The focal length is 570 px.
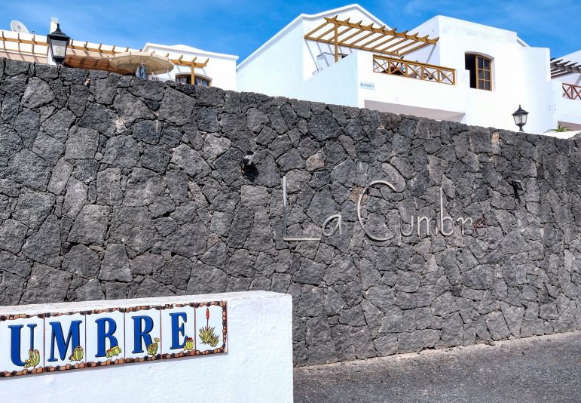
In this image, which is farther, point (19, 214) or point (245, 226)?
point (245, 226)

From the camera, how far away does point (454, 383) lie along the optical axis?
6.04 m

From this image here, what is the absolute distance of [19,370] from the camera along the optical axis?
214cm

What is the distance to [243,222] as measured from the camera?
622 cm

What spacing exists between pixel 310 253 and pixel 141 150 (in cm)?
222

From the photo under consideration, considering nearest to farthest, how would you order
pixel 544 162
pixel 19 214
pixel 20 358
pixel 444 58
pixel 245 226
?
pixel 20 358 → pixel 19 214 → pixel 245 226 → pixel 544 162 → pixel 444 58

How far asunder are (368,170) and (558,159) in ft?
12.0

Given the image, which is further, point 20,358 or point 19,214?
point 19,214

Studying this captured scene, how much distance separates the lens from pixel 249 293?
111 inches

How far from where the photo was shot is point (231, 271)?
6.10 metres

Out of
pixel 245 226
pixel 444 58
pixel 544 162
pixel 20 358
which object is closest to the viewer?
pixel 20 358

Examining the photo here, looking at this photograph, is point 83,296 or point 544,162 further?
point 544,162

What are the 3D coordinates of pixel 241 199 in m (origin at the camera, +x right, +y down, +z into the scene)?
(-0.54, -0.02, 6.24)

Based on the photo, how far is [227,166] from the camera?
6.20 m

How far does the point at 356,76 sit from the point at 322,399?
9520 mm

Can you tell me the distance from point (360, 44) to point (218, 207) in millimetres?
10990

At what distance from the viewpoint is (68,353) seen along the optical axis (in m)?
2.23

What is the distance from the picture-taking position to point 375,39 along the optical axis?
610 inches

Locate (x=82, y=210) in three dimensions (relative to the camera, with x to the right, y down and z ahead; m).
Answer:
(-2.00, 0.09, 5.42)

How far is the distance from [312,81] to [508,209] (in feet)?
26.9

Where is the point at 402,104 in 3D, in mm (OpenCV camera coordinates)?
(2684, -2328, 14153)

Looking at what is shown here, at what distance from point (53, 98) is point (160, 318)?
374cm

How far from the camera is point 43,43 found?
12146mm
